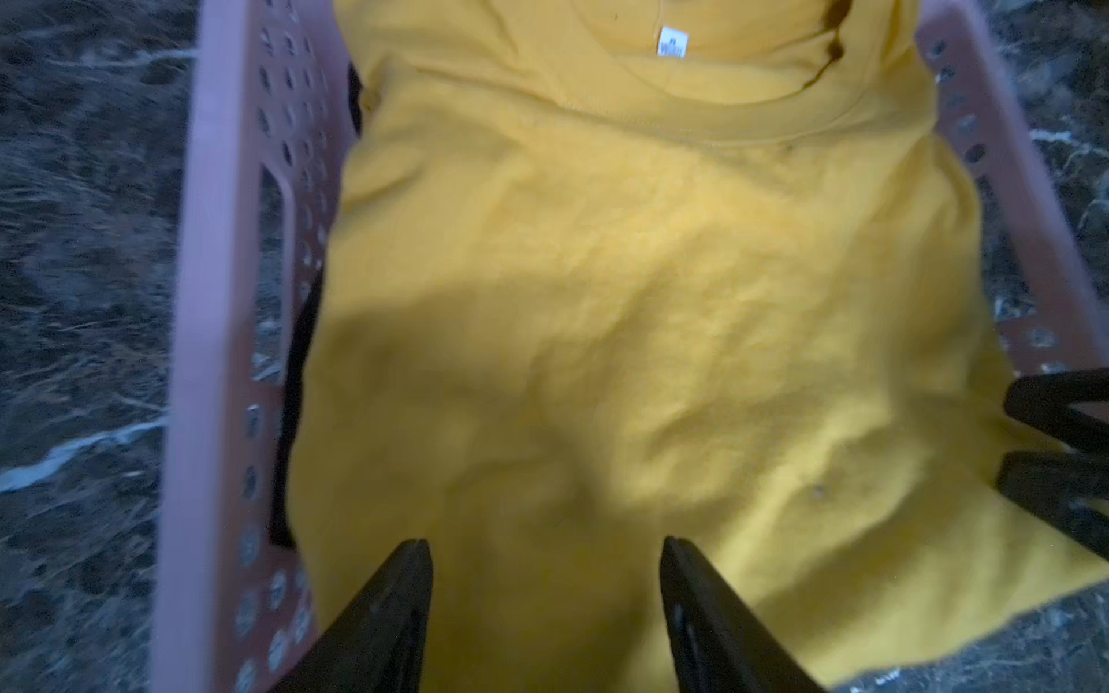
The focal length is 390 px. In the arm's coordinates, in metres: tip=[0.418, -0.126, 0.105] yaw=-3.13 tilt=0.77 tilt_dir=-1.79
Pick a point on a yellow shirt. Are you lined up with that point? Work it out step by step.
Yellow shirt: at (652, 328)
Where the gripper would land, going straight down: (541, 550)
Gap right in the picture ≈ 0.035 m
Gap up in the picture ≈ 0.059 m
Picture right, in the arm's axes = (cos(yaw), sin(yaw)) = (cos(-3.13), sin(-3.13)) = (-1.000, -0.012)
Picture up, in the arm's axes = (-sin(yaw), cos(yaw)) = (0.012, -1.000)
Move = gap right × picture right + gap up × picture up = 0.035 × (-1.000, -0.012) + 0.059 × (0.012, -1.000) = (-0.034, -0.059) m
Goal = tip + move = (0.418, -0.126) + (-0.034, -0.059) = (0.384, -0.185) m
Distance to move = √((-0.034)² + (-0.059)²) = 0.068 m
Lined up (within 0.02 m)? 0.068 ≥ 0.02, so no
